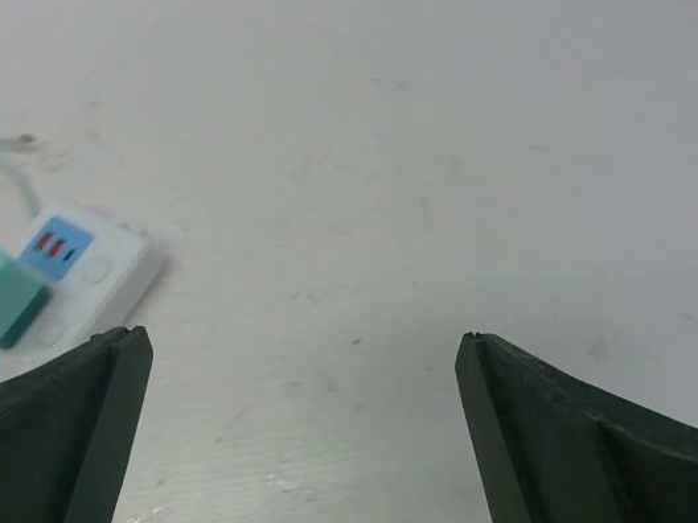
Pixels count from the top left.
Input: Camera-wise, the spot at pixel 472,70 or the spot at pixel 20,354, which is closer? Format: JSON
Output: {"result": "spot at pixel 20,354"}
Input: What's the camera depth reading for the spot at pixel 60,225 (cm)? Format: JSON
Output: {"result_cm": 33.1}
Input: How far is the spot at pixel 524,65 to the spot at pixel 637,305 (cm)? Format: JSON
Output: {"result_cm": 19.2}
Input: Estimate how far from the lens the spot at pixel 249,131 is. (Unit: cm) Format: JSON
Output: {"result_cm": 40.0}
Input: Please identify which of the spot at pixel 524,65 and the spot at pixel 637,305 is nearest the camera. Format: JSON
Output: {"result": "spot at pixel 637,305"}
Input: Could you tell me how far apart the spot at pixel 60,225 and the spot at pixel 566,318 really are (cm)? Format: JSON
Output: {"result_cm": 29.8}
